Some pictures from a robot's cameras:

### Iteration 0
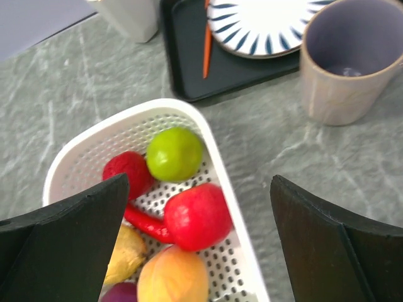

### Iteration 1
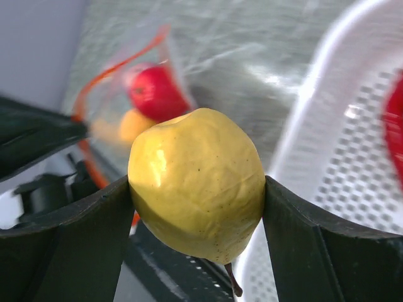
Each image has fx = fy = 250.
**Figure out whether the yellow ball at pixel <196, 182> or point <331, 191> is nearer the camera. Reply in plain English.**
The yellow ball at pixel <196, 182> is the nearer one.

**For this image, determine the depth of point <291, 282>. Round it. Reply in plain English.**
Point <291, 282> sits about 9 cm away.

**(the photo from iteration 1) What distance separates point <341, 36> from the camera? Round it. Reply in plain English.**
Maybe 20 cm.

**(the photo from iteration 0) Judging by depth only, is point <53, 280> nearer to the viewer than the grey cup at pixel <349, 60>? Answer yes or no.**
yes

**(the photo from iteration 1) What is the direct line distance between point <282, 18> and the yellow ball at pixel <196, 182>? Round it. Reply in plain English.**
roughly 30 cm

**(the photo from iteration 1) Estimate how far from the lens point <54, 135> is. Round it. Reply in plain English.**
20 cm.

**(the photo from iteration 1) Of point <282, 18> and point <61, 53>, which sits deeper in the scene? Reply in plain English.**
Point <61, 53> is farther.

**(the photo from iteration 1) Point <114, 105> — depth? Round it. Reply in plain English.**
Around 52 cm.

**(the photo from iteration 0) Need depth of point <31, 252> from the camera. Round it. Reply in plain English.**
The depth is 7 cm.

